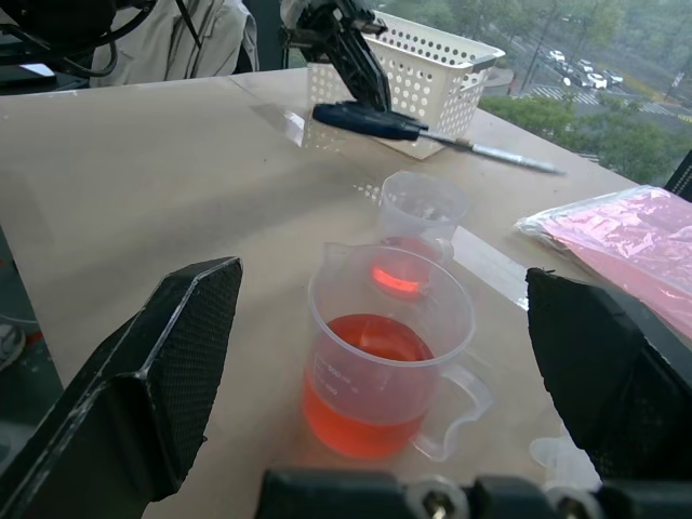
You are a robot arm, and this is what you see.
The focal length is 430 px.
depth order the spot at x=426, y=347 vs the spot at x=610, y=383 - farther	the spot at x=426, y=347
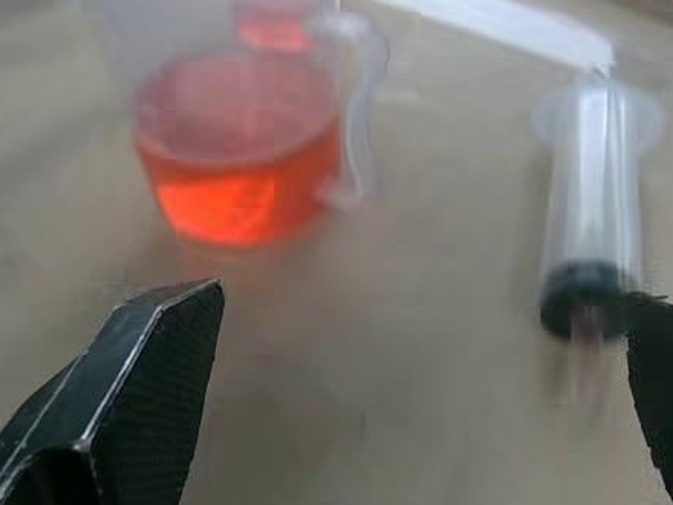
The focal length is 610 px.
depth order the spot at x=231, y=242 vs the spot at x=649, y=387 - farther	the spot at x=231, y=242
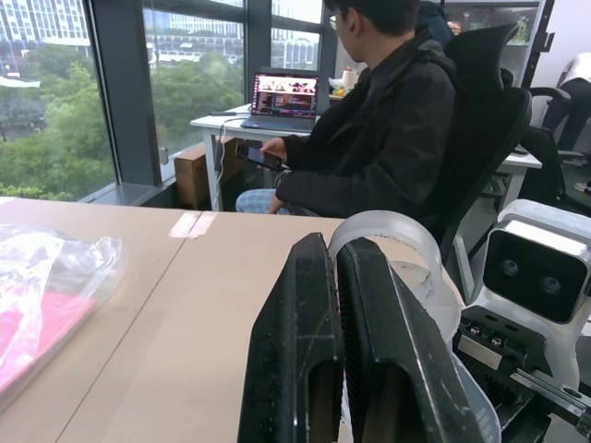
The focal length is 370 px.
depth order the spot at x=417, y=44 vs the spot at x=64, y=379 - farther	the spot at x=417, y=44
